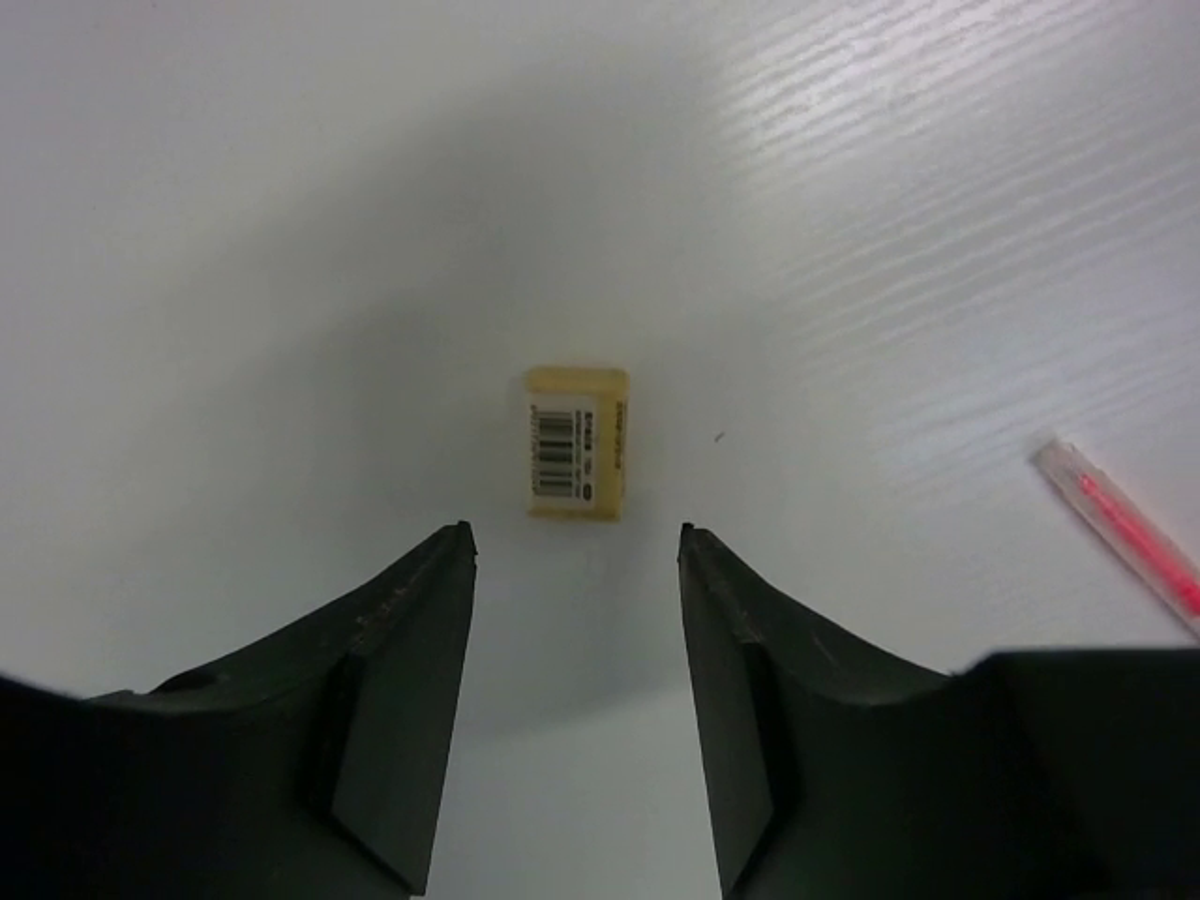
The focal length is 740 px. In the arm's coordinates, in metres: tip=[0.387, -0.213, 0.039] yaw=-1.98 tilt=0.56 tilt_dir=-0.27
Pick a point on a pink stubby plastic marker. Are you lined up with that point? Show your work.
Pink stubby plastic marker: at (1148, 552)
Going straight down, the gripper lands at: (584, 506)
Error right in the picture ≈ 0.131 m
Error up in the picture ≈ -0.013 m
Picture right, in the arm's axes = (cos(yaw), sin(yaw)) = (cos(-1.98), sin(-1.98)) = (-0.398, -0.917)
Picture up, in the arm's axes = (-sin(yaw), cos(yaw)) = (0.917, -0.398)
Move = error right × picture right + error up × picture up = 0.131 × (-0.398, -0.917) + (-0.013) × (0.917, -0.398) = (-0.064, -0.115) m
Target = tip + move = (0.387, -0.213) + (-0.064, -0.115) = (0.323, -0.328) m
Distance to move = √((-0.064)² + (-0.115)²) = 0.132 m
Lined up (within 0.02 m)? 0.132 ≥ 0.02, so no
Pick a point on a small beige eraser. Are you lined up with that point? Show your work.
Small beige eraser: at (576, 404)
Going straight down, the gripper lands at: (584, 506)
Error right in the picture ≈ 0.000 m
Error up in the picture ≈ 0.024 m
Picture right, in the arm's axes = (cos(yaw), sin(yaw)) = (cos(-1.98), sin(-1.98)) = (-0.398, -0.917)
Picture up, in the arm's axes = (-sin(yaw), cos(yaw)) = (0.917, -0.398)
Move = error right × picture right + error up × picture up = 0.000 × (-0.398, -0.917) + 0.024 × (0.917, -0.398) = (0.022, -0.010) m
Target = tip + move = (0.387, -0.213) + (0.022, -0.010) = (0.409, -0.223) m
Distance to move = √(0.022² + (-0.010)²) = 0.024 m
Lined up (within 0.02 m)? 0.024 ≥ 0.02, so no
